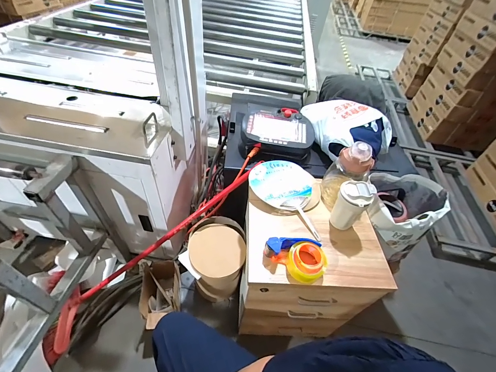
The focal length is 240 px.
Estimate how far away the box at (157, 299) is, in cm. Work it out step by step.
Edge pixels: (153, 261), (153, 329)
Real size ≈ 27.8 cm
Size in pixels = 329 - 261 = 68 px
Distance from the camera = focal length * real size / size in pixels = 240 * 27.8 / 68 = 98.1 cm
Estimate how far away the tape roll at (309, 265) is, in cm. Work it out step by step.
Edge pixels: (306, 241), (306, 283)
Real size ≈ 11.0 cm
Size in pixels = 283 - 241 = 42 px
Distance from the camera = focal length * real size / size in pixels = 240 * 11.0 / 42 = 62.9 cm
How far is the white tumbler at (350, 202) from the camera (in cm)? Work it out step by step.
Edge pixels: (361, 181), (343, 230)
Real size ≈ 15.3 cm
Size in pixels = sqrt((361 - 343)^2 + (230 - 181)^2) = 52 px
Distance from the camera = focal length * real size / size in pixels = 240 * 15.3 / 52 = 70.6 cm
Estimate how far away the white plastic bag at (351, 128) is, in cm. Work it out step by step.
Edge pixels: (313, 128), (391, 128)
Real size ≈ 31.1 cm
Size in pixels = 391 - 313 = 78 px
Distance from the camera = focal length * real size / size in pixels = 240 * 31.1 / 78 = 95.7 cm
